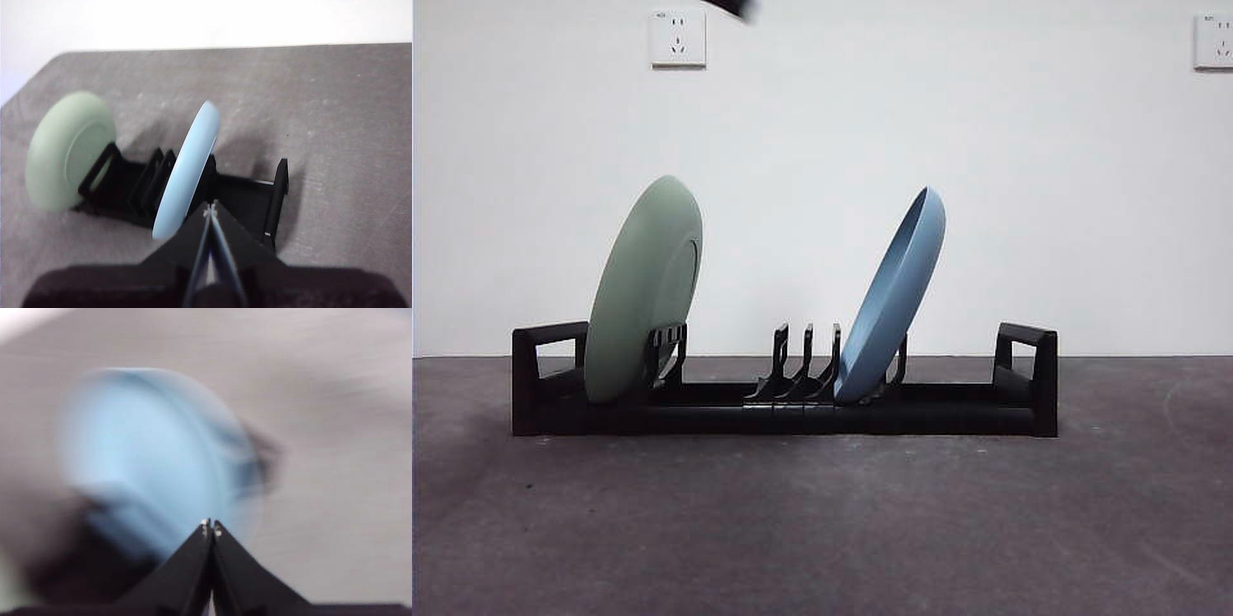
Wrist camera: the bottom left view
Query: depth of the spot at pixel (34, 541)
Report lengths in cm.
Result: About 43.5 cm from the camera.
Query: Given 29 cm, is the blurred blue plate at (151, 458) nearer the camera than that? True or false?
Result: false
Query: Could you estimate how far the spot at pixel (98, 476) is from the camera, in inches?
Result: That's 16.1 in.
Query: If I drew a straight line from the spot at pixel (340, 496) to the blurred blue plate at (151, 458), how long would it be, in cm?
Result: Estimated: 24.5 cm.
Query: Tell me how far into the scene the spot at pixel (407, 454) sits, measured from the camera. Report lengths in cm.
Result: 50.7 cm or so.
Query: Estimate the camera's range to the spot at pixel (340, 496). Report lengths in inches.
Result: I'd say 18.4 in.
